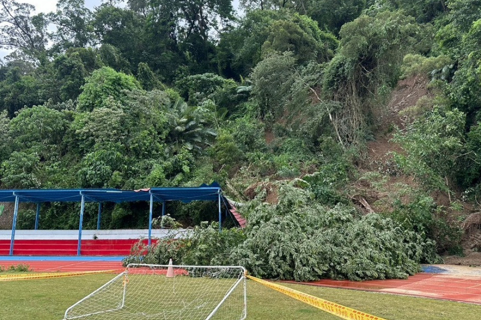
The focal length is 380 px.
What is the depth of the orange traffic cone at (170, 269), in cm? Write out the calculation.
Edge pixels: (170, 258), (170, 277)
Physical size ≈ 36.1 cm
Size in pixels = 277 − 258 = 19 px
Depth = focal length × physical size ÷ size in pixels = 380 × 36.1 ÷ 19 = 722.0 cm
